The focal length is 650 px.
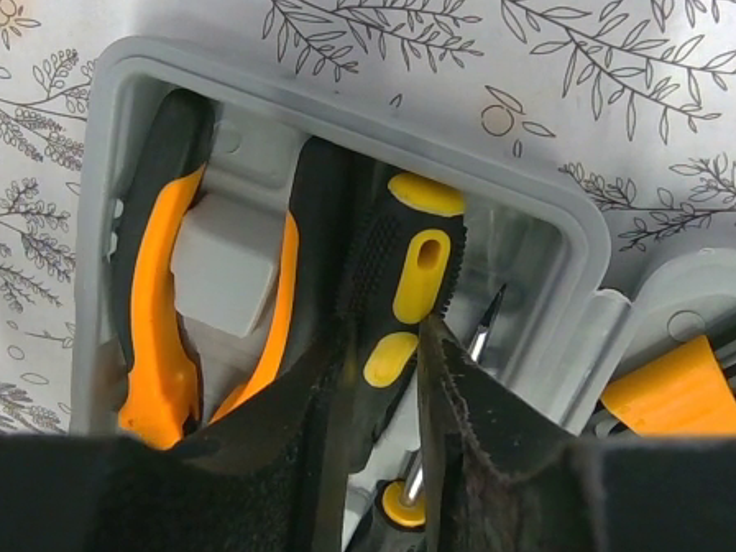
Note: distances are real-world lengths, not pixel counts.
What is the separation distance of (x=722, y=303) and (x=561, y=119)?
57 mm

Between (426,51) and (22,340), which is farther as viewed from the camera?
(22,340)

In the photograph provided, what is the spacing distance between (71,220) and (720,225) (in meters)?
0.176

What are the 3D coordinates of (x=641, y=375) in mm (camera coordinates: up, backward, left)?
(-24, -155, -67)

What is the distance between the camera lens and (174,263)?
166mm

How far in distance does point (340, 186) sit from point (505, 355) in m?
0.058

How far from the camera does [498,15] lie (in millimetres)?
136

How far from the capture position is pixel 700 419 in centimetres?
15.1

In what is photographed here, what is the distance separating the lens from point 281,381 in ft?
0.335

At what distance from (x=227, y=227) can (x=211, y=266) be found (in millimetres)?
11

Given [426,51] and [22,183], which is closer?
[426,51]

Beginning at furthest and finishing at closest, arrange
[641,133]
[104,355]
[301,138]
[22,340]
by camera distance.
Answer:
[22,340] > [104,355] > [301,138] > [641,133]

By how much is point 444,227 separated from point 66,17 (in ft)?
0.370

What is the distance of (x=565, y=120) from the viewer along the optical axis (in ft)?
0.466

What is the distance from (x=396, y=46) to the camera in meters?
0.145

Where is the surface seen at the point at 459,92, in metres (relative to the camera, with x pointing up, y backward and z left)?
(0.042, -0.146, -0.021)

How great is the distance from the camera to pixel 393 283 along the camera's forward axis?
143mm

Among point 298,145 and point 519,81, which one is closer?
point 519,81

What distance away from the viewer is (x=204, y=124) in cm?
15.3

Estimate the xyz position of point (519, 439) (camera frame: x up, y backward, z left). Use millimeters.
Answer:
(-20, -78, -18)

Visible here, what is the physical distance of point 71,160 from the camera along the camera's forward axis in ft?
0.605

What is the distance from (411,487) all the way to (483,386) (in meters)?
0.093

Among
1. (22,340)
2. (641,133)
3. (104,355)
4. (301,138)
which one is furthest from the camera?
(22,340)
